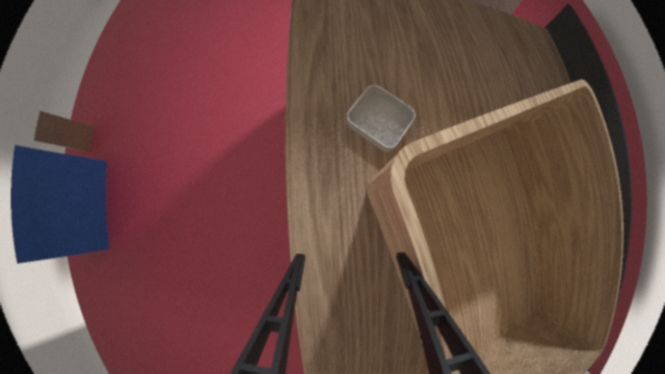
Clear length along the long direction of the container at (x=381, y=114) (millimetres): 81
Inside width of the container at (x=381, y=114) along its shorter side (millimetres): 72
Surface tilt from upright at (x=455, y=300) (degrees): 90
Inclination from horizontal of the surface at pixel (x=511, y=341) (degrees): 90
